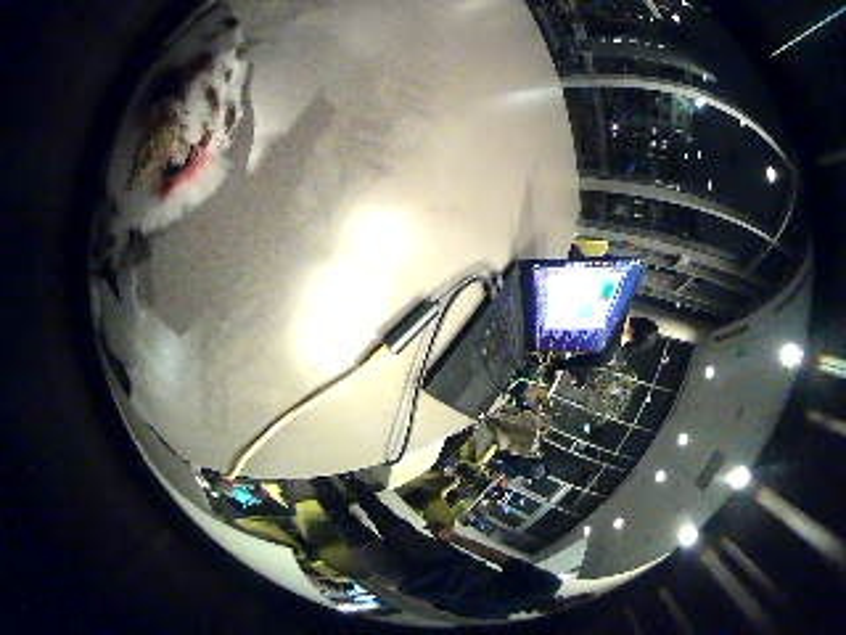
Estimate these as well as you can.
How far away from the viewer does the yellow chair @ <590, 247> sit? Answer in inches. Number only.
66.8
